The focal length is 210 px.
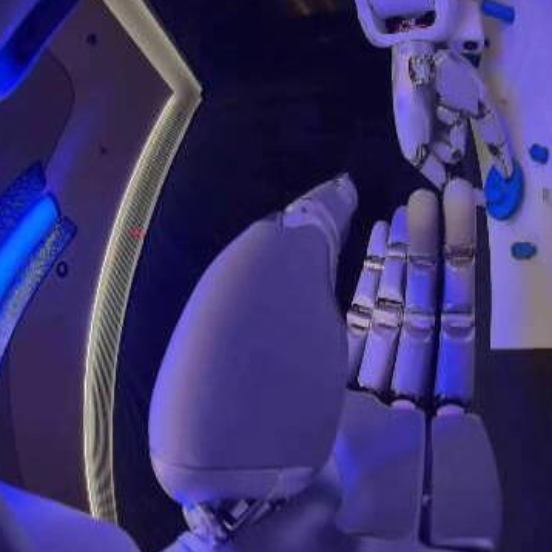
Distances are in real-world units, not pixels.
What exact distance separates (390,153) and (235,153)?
0.80 m

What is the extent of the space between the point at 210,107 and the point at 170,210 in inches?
28.66

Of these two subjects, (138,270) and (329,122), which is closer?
(329,122)

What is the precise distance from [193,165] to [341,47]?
43.92 inches

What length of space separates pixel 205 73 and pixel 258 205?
1.44 metres

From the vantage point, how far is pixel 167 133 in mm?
1409

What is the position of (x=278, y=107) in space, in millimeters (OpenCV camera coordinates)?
(-13, -743, 1009)

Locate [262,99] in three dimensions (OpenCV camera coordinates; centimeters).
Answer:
(-11.1, -85.1, 109.5)

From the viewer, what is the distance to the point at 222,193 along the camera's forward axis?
1.03 metres

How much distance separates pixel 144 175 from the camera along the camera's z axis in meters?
1.29

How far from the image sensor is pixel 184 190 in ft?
4.03

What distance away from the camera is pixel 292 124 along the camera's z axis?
92.9cm

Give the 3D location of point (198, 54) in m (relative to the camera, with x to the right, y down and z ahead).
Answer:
(-0.771, -1.529, 1.396)

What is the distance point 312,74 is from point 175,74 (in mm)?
1272

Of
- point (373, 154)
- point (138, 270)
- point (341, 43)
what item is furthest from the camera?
point (138, 270)

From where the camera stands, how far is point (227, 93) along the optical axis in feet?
4.35

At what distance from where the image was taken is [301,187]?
0.81 meters

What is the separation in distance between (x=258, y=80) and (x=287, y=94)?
13.91 inches

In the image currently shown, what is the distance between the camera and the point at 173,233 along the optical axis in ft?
3.82

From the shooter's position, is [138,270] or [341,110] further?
[138,270]

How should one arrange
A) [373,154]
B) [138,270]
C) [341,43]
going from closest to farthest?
1. [373,154]
2. [341,43]
3. [138,270]

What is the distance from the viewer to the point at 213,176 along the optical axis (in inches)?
43.69

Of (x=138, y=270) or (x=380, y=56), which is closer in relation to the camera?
(x=380, y=56)
